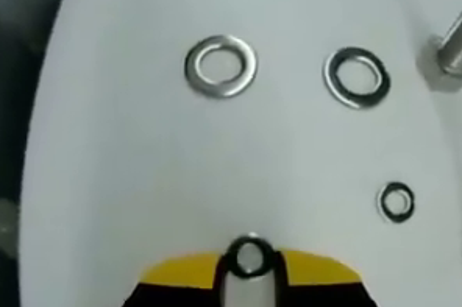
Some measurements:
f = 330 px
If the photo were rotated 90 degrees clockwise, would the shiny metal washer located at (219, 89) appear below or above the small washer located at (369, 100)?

Above

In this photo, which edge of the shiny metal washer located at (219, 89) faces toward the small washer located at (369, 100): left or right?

Right

